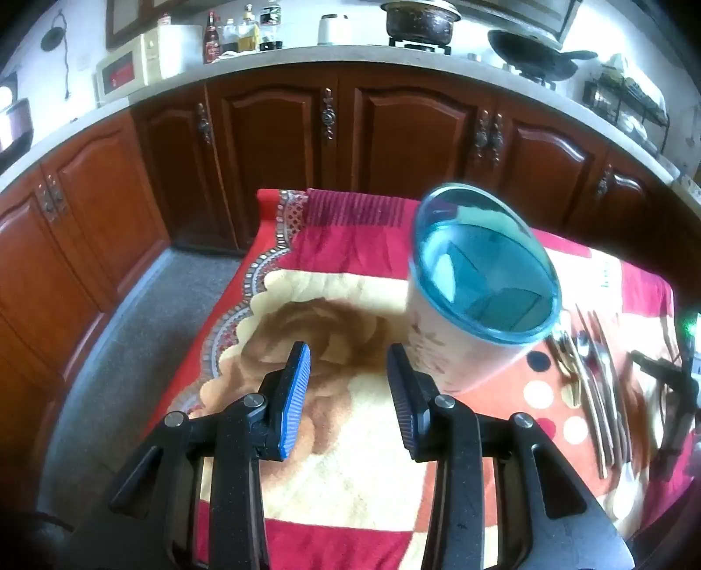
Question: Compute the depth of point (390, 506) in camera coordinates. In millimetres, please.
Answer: Point (390, 506) lies at roughly 152 millimetres from the camera.

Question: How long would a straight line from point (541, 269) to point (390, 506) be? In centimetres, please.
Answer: A straight line from point (541, 269) to point (390, 506) would be 21.4 centimetres long.

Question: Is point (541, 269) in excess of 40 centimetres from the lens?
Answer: no

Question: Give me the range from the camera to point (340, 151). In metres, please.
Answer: The estimated depth of point (340, 151) from the camera is 0.670 metres.

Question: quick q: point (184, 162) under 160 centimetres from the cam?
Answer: yes

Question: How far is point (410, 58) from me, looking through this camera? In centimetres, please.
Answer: Point (410, 58) is at a depth of 43.8 centimetres.

